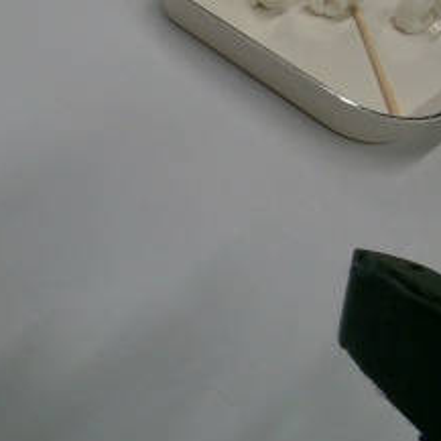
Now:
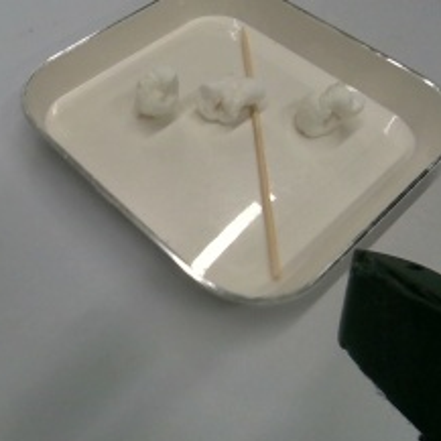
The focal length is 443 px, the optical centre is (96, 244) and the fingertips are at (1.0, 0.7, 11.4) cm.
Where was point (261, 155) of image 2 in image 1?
[367, 39]
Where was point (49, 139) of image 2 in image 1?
[184, 5]
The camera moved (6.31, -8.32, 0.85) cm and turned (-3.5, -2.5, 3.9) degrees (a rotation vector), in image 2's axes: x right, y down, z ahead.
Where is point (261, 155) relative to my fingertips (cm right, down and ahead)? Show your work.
In image 1: (367, 39)
Lens distortion: small
Corrected for the turn = (367, 39) rotated by (3.5, 2.5, -3.9) degrees = (387, -21)
Shift in y = -21 - 155 = -176 px
Pixels from centre = -21 - 244 = -265 px
Depth = (focal length * move down - pixels from centre * move ahead) / shift = (443 * (-8.32) - (-265) * 0.85) / (-176) = (-3685.76 - (-225.25)) / (-176) = -3460.51 / (-176) = 19.7 cm
Right of the camera = (x - centre x) * depth / focal length = (261 - 96) * 19.7 / 443 = 7.3 cm
Down from the camera = (y - centre y) * depth / focal length = (155 - 244) * 19.7 / 443 = -4.0 cm
Offset = (right, down, depth) - fingertips = (7.3, -4.0, 19.7) - (1.0, 0.7, 11.4) = (6.3, -4.7, 8.3) cm
If I closed now, would that point be between the fingertips? no
